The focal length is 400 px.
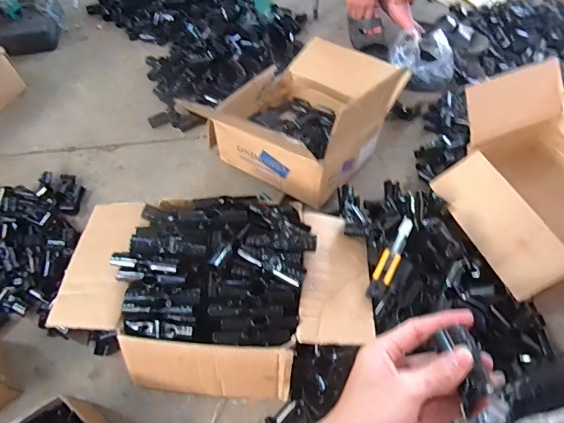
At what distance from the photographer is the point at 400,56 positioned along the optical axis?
1263 mm

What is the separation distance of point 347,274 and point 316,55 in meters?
0.67

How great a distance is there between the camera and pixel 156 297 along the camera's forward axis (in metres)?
0.70

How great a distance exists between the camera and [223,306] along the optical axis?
27.39 inches

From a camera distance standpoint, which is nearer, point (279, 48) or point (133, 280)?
point (133, 280)

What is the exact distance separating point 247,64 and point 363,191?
513 millimetres

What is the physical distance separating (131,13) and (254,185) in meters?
0.85

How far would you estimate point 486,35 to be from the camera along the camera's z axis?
4.418 feet

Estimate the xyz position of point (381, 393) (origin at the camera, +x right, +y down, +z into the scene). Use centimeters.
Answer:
(7.0, 12.8, 28.1)

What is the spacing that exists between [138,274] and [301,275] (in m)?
0.29

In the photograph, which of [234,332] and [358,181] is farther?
[358,181]

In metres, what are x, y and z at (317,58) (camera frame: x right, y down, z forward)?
(0.102, -0.431, 1.131)

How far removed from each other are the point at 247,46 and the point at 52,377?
3.096 feet

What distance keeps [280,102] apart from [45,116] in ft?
2.27

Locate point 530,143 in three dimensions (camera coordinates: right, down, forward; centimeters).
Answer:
(65.8, -18.1, 104.9)

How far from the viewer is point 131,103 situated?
1205mm

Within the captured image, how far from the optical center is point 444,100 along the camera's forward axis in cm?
113.7

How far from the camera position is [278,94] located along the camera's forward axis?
3.739 feet

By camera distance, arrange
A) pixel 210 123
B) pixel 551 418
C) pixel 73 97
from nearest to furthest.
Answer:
1. pixel 551 418
2. pixel 210 123
3. pixel 73 97

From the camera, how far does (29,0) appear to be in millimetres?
1326

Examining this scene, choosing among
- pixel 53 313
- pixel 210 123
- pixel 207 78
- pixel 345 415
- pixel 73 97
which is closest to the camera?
pixel 345 415

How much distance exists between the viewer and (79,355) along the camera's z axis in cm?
80.0

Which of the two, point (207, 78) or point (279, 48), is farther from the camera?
point (279, 48)
